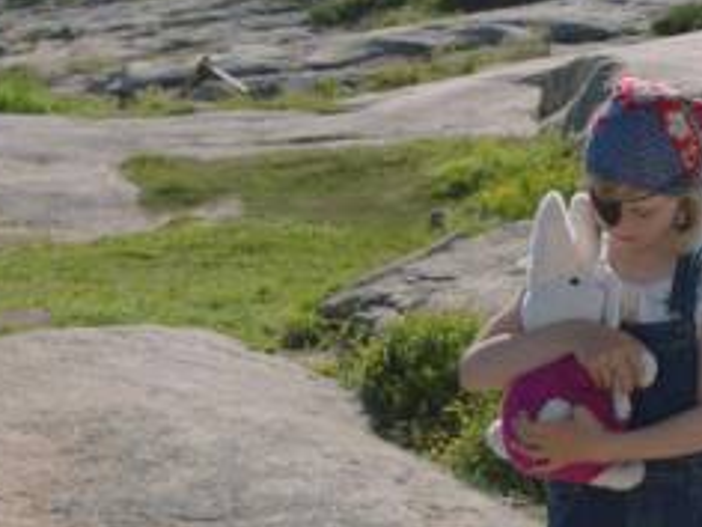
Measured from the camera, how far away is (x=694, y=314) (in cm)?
425

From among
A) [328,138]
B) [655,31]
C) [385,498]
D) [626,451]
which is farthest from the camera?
[655,31]

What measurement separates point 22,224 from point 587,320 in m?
17.3

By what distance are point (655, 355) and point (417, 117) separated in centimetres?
2345

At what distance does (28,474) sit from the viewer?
29.4 ft

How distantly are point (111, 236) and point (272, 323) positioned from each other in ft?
21.6

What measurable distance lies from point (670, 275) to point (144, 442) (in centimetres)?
516

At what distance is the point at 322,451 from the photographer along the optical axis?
9.10 m

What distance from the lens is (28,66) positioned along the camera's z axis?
60.5 metres

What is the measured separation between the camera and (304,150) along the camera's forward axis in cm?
2359

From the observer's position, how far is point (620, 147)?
418 centimetres

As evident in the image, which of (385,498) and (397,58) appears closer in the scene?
(385,498)

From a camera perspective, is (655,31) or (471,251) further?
(655,31)

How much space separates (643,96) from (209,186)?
1815 cm

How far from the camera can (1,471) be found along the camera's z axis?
354 inches

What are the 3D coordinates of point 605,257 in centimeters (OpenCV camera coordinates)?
(55, -1, 444)

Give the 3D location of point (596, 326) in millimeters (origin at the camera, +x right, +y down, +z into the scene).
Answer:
(504, 128, 4226)

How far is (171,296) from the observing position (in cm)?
1484

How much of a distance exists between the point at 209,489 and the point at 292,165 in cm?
1412

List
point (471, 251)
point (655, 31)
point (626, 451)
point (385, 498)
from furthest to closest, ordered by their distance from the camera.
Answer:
point (655, 31), point (471, 251), point (385, 498), point (626, 451)

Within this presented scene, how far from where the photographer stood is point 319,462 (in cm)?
890

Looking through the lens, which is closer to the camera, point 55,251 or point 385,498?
point 385,498

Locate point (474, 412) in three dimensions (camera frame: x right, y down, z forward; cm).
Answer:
(57, 69, 949)
